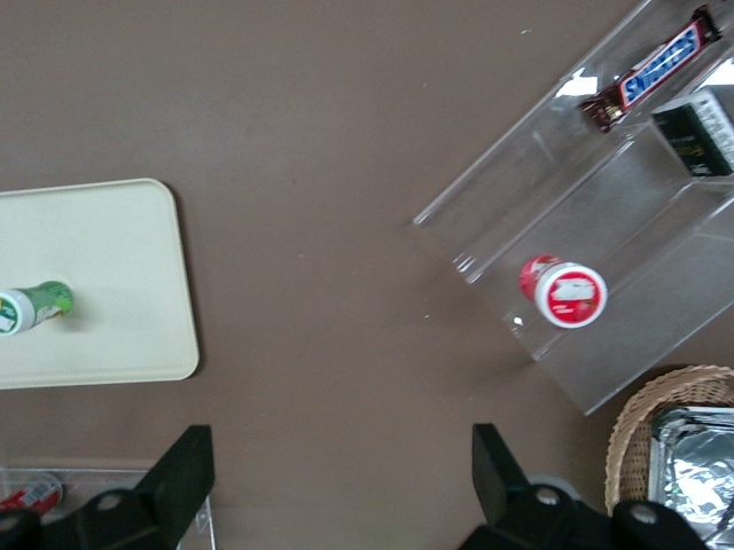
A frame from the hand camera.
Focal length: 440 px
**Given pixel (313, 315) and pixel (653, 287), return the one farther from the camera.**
Looks like pixel (313, 315).

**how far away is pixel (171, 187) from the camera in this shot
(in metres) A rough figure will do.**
About 0.55 metres.

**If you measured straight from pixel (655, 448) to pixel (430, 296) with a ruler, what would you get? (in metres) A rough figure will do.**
Around 0.30 metres, point to point.

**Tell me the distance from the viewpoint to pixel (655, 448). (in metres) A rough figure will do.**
0.49 metres, roughly.

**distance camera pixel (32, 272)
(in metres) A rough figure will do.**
It's about 0.59 metres away.

